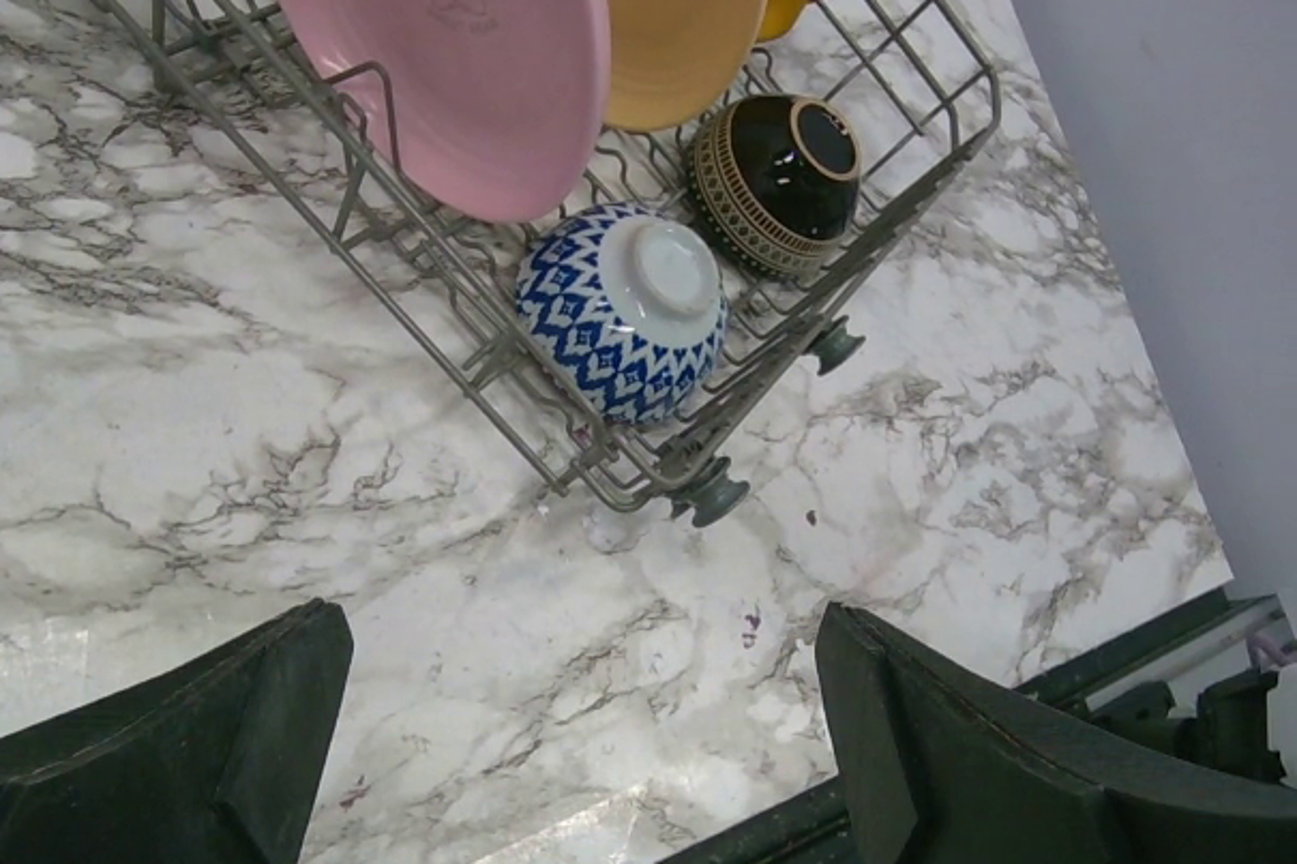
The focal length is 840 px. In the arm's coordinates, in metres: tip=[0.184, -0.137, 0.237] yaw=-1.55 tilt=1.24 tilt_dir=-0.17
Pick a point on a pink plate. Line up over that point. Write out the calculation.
Pink plate: at (498, 76)
Going straight down, the gripper lands at: (335, 722)
Offset right in the image: about 0.019 m
Offset up in the image: about 0.249 m
Image right, in the arm's axes = (cos(yaw), sin(yaw)) = (cos(-1.55), sin(-1.55)) = (0.021, -1.000)
Image up, in the arm's axes = (-sin(yaw), cos(yaw)) = (1.000, 0.021)
Move = offset right * image right + offset up * image up = 0.019 * (0.021, -1.000) + 0.249 * (1.000, 0.021) = (0.249, -0.014) m
New position = tip + move = (0.184, -0.137) + (0.249, -0.014) = (0.433, -0.151) m
Distance to move = sqrt(0.249^2 + (-0.014)^2) = 0.249 m
Already lined up (within 0.02 m)? 0.249 >= 0.02, so no
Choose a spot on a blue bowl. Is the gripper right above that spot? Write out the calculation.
Blue bowl: at (618, 290)
Going straight down, the gripper lands at: (335, 722)
Offset right in the image: about 0.096 m
Offset up in the image: about 0.193 m
Image right, in the arm's axes = (cos(yaw), sin(yaw)) = (cos(-1.55), sin(-1.55)) = (0.021, -1.000)
Image up, in the arm's axes = (-sin(yaw), cos(yaw)) = (1.000, 0.021)
Move = offset right * image right + offset up * image up = 0.096 * (0.021, -1.000) + 0.193 * (1.000, 0.021) = (0.195, -0.092) m
New position = tip + move = (0.184, -0.137) + (0.195, -0.092) = (0.379, -0.229) m
Distance to move = sqrt(0.195^2 + (-0.092)^2) = 0.216 m
Lined up (within 0.02 m)? 0.216 >= 0.02, so no
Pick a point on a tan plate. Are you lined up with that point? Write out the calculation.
Tan plate: at (680, 48)
Going straight down, the gripper lands at: (335, 722)
Offset right in the image: about 0.112 m
Offset up in the image: about 0.315 m
Image right, in the arm's axes = (cos(yaw), sin(yaw)) = (cos(-1.55), sin(-1.55)) = (0.021, -1.000)
Image up, in the arm's axes = (-sin(yaw), cos(yaw)) = (1.000, 0.021)
Move = offset right * image right + offset up * image up = 0.112 * (0.021, -1.000) + 0.315 * (1.000, 0.021) = (0.317, -0.105) m
New position = tip + move = (0.184, -0.137) + (0.317, -0.105) = (0.501, -0.242) m
Distance to move = sqrt(0.317^2 + (-0.105)^2) = 0.334 m
Lined up (within 0.02 m)? 0.334 >= 0.02, so no
